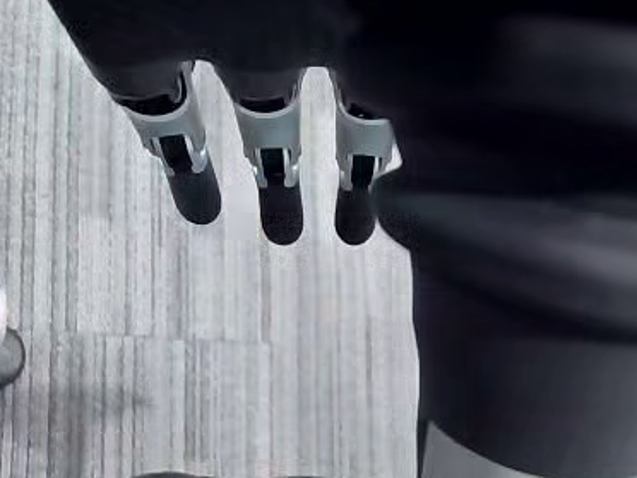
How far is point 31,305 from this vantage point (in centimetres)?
47.8

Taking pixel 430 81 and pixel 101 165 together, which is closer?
pixel 430 81

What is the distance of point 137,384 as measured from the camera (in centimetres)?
49.6

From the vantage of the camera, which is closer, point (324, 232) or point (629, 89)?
point (629, 89)

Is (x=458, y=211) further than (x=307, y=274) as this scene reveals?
No

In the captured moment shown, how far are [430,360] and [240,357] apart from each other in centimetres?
49.1

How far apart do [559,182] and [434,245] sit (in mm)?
16

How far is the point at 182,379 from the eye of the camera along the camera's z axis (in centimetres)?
51.2

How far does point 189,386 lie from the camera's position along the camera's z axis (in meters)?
0.513

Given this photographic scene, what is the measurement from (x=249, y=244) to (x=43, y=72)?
23.7cm

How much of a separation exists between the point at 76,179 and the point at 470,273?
0.520 m

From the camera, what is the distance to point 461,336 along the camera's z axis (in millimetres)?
63

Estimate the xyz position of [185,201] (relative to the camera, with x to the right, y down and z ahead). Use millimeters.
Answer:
(-45, -12, 189)

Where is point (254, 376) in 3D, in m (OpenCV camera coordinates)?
(-0.068, 0.146, 0.542)

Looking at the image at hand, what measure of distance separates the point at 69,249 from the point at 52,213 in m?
0.034

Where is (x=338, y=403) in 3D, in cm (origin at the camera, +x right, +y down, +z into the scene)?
(2.1, 19.0, 57.6)

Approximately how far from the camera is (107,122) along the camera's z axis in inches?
21.35

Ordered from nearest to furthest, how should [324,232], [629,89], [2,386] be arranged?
1. [629,89]
2. [2,386]
3. [324,232]

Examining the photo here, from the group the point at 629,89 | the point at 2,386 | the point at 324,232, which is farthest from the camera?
the point at 324,232

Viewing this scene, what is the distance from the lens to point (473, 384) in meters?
0.063

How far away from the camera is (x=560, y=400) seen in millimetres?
58

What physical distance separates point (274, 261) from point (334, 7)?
0.525 meters

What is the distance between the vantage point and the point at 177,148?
0.158m
